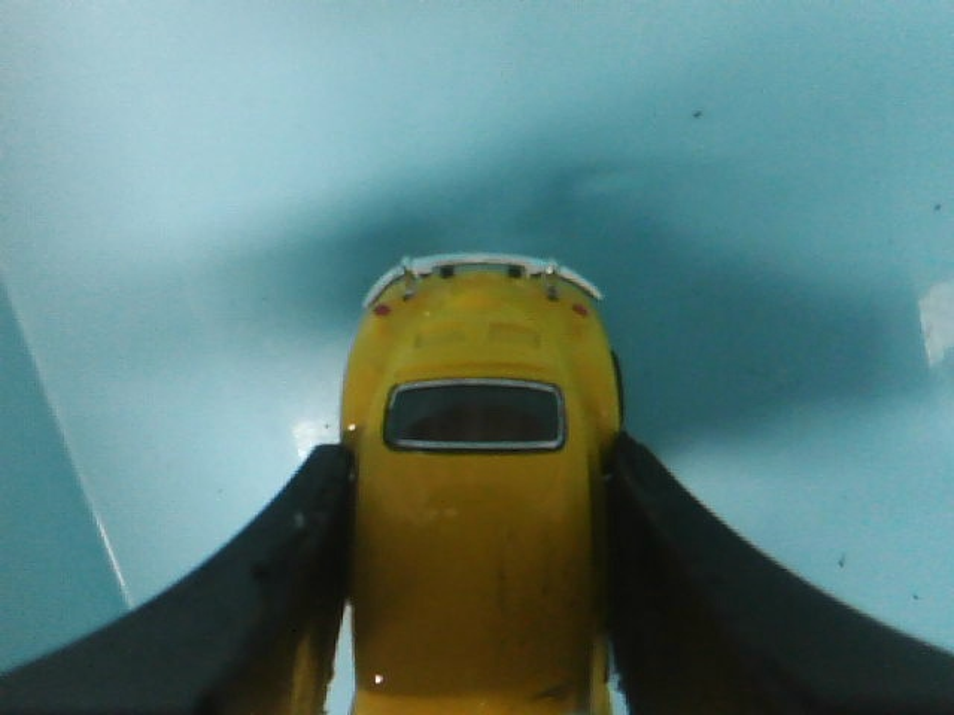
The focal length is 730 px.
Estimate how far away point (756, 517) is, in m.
0.151
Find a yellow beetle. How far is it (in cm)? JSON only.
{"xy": [482, 398], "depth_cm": 10.5}
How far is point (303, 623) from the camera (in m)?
0.068
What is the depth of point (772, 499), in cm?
15.0
